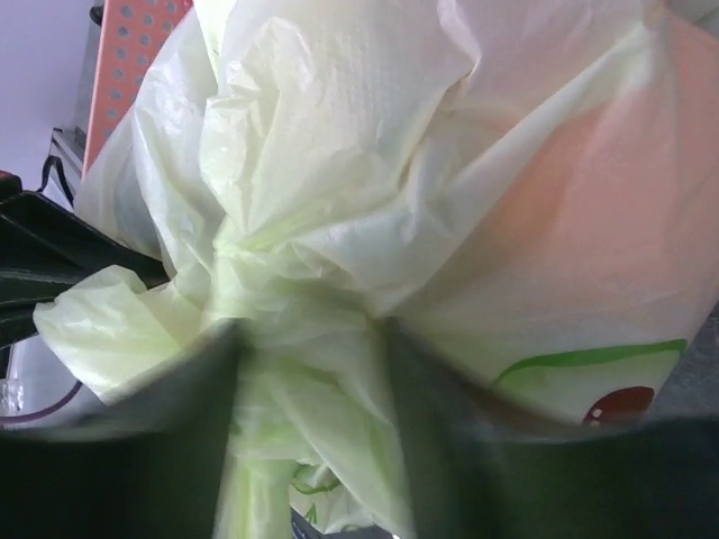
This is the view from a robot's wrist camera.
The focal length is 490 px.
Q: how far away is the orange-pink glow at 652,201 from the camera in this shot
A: 12.3 centimetres or so.
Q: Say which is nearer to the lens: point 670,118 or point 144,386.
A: Point 144,386.
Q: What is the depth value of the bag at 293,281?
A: Depth: 12.2 centimetres.
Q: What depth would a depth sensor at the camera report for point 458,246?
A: Depth: 11.8 centimetres.
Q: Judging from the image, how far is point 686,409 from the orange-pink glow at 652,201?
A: Just about 8.7 centimetres.
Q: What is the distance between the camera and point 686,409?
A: About 17.0 centimetres from the camera.
